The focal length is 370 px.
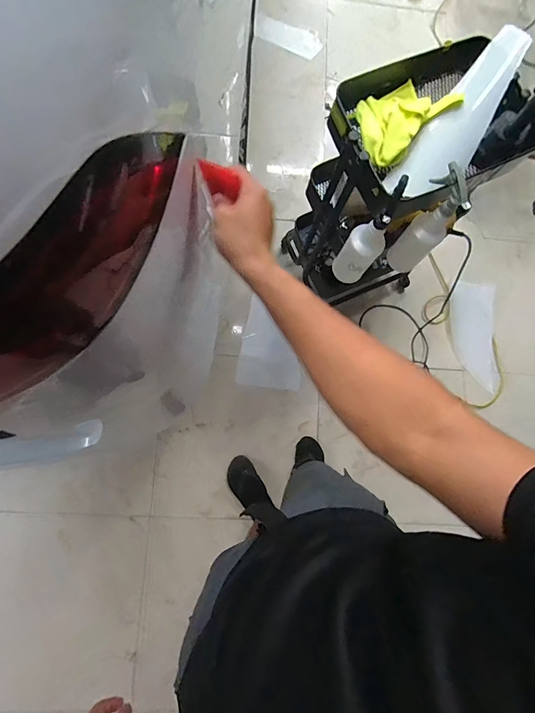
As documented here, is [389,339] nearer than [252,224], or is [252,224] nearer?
[252,224]

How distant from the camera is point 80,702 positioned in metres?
1.205

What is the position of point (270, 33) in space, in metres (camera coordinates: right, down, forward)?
(0.015, -1.492, 1.692)

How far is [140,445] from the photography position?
132.2 cm

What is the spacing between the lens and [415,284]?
58.60 inches

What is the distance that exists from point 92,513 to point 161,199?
1.239 metres

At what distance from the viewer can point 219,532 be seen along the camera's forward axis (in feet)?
4.162

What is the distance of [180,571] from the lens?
48.84 inches

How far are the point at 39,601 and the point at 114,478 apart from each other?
0.475 meters

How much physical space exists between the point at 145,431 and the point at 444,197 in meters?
1.156

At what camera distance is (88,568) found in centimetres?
127.2

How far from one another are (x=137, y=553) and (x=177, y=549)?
0.139m

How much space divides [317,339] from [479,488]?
7.29 inches

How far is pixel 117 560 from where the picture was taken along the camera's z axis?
1.269m

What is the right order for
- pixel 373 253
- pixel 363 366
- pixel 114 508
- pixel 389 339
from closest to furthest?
pixel 363 366 < pixel 373 253 < pixel 114 508 < pixel 389 339

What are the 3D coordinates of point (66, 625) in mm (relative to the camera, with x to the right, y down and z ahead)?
(-686, 919, 1252)

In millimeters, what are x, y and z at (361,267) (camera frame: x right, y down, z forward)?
(230, -217, 898)

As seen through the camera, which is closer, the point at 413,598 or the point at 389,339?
the point at 413,598

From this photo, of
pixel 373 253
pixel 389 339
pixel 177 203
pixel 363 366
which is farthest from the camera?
pixel 389 339

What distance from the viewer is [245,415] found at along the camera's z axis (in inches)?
54.17

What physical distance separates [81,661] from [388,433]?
1502 mm

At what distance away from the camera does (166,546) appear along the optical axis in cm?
126.4

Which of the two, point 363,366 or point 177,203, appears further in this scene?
point 177,203
